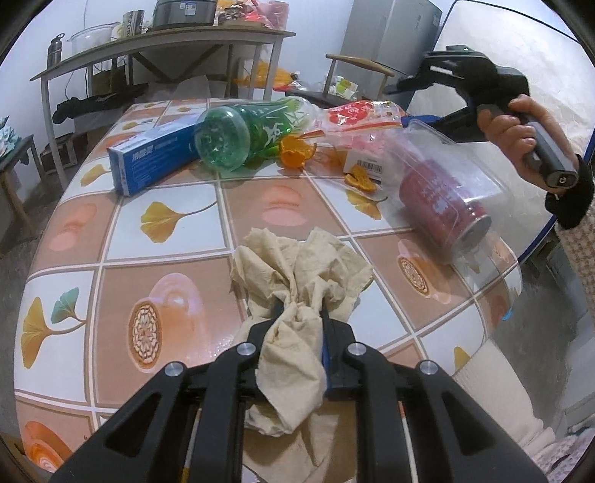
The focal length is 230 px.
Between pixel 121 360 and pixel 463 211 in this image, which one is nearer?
pixel 121 360

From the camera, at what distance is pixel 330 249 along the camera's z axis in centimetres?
14.1

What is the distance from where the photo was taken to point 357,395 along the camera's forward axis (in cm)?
6.4

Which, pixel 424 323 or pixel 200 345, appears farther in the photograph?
pixel 424 323

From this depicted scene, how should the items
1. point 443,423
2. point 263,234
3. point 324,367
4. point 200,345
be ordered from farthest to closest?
point 263,234
point 200,345
point 324,367
point 443,423

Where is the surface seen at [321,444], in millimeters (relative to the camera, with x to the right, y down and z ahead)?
(12, 99, 82)

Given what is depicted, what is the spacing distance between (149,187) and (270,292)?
16.4 centimetres

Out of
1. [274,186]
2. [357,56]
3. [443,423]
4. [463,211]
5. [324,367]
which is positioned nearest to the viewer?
[443,423]

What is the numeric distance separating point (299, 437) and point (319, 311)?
0.066 meters

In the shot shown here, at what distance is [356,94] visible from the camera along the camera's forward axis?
1577mm

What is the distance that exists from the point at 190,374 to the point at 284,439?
0.194ft

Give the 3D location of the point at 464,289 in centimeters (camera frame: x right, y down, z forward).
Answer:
(15.9, 4.5, 17.8)

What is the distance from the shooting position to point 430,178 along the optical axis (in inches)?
7.49

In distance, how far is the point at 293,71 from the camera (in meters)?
1.768

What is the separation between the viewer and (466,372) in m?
0.120

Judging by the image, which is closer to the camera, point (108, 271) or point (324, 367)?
point (324, 367)

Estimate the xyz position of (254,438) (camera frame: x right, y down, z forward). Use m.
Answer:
(-0.020, 0.092, 0.079)

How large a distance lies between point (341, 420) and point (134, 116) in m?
0.579

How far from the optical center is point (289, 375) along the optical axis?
0.240ft

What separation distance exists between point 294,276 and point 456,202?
6.11 inches

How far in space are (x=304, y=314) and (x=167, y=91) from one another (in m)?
1.407

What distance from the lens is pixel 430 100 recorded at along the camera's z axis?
1.375 metres

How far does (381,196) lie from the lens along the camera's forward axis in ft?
0.855
